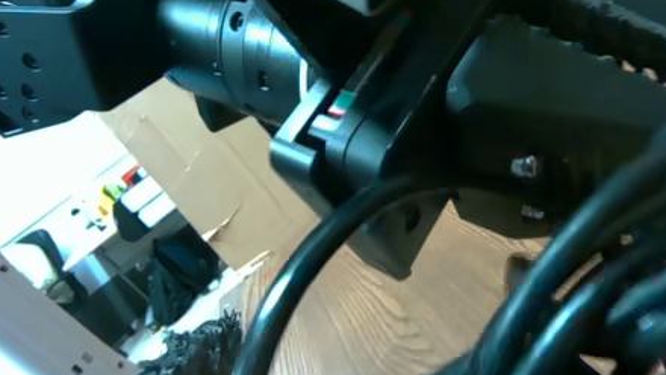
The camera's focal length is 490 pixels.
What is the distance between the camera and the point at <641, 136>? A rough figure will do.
0.08 meters from the camera.
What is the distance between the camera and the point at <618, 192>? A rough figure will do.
0.08 meters from the camera.
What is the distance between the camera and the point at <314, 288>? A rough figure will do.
0.77 meters from the camera.
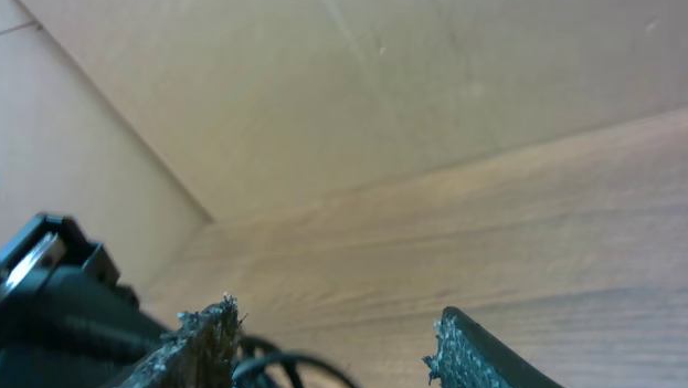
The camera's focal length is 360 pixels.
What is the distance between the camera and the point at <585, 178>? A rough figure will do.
0.43 meters from the camera.
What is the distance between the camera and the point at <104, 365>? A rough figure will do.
0.12 meters from the camera.
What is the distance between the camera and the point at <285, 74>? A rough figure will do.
0.62 meters from the camera.
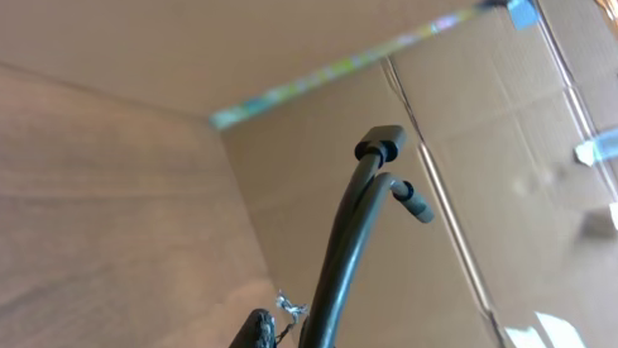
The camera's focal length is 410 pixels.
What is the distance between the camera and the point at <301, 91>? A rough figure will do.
0.98 meters from the camera.
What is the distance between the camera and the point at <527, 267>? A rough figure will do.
0.86 meters from the camera.
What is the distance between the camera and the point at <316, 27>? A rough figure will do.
0.69 meters from the camera.
